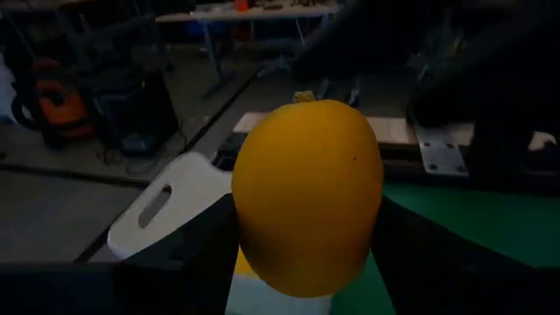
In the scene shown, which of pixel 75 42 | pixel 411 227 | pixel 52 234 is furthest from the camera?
pixel 75 42

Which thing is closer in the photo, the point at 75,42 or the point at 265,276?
the point at 265,276

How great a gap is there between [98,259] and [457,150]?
151.1cm

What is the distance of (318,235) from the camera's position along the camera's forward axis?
8.3 centimetres

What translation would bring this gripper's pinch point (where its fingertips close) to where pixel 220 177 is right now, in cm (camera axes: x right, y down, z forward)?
(-7.8, 0.0, 20.3)

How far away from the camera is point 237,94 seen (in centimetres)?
263.3

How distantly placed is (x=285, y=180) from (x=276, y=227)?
15mm

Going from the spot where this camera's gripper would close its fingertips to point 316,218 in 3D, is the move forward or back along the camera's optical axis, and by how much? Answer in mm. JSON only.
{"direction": "back", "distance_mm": 28}

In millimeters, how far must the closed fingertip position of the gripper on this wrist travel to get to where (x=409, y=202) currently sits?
263

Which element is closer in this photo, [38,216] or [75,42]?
[38,216]

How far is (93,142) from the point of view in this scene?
2228 millimetres

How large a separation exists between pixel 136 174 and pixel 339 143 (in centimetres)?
197.5

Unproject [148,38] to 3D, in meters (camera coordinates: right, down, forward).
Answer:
(-1.453, -1.324, 3.052)

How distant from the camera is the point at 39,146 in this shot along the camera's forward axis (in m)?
2.266

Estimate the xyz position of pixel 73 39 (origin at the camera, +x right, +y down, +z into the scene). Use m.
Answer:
(-1.855, -1.071, 2.496)

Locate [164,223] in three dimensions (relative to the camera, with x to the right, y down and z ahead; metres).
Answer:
(-0.115, 0.063, 0.278)

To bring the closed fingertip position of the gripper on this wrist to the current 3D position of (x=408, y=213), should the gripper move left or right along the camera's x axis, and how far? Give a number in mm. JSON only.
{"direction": "right", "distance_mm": 29}

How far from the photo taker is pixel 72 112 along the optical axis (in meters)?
2.077

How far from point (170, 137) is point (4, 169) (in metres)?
1.203

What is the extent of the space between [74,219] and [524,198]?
1.900 metres

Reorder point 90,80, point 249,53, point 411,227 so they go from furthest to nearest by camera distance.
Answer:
1. point 249,53
2. point 90,80
3. point 411,227

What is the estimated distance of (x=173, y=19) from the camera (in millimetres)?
2508

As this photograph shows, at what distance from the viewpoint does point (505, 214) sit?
0.991 ft

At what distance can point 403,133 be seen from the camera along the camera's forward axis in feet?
1.373

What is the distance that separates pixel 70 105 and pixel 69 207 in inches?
33.86

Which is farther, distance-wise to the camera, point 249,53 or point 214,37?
point 249,53

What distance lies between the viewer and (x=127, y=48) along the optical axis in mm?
2886
